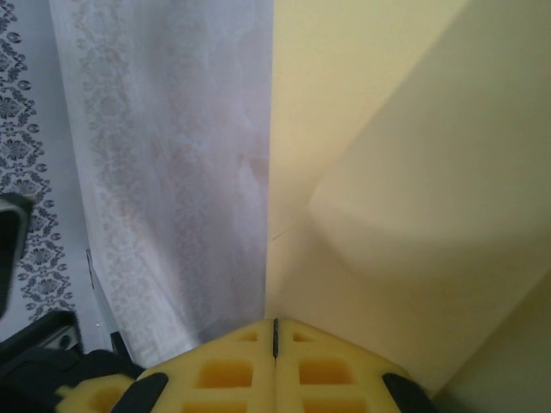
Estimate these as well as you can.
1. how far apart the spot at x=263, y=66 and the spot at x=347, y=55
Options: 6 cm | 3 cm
3 cm
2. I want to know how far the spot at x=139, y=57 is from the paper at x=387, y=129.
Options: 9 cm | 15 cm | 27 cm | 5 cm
15 cm
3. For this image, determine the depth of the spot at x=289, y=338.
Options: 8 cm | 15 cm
8 cm
